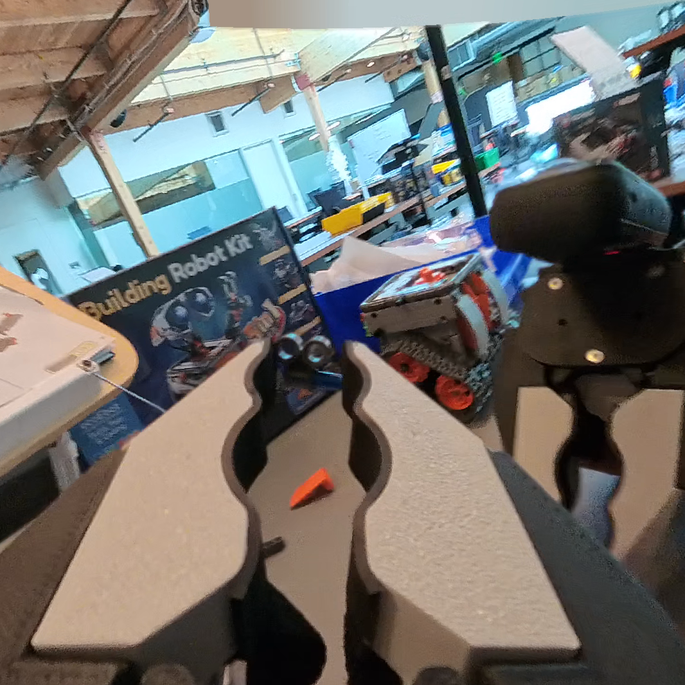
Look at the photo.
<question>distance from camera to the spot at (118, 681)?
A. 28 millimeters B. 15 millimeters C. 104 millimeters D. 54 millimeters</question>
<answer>D. 54 millimeters</answer>
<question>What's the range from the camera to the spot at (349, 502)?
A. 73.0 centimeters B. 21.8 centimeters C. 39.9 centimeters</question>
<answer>C. 39.9 centimeters</answer>
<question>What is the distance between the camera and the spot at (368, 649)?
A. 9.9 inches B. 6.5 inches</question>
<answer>A. 9.9 inches</answer>
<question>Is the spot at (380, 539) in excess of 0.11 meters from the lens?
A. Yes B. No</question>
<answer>B. No</answer>
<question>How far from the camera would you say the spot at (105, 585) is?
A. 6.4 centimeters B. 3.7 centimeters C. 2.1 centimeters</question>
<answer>A. 6.4 centimeters</answer>
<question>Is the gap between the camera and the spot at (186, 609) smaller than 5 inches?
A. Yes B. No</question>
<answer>A. Yes</answer>
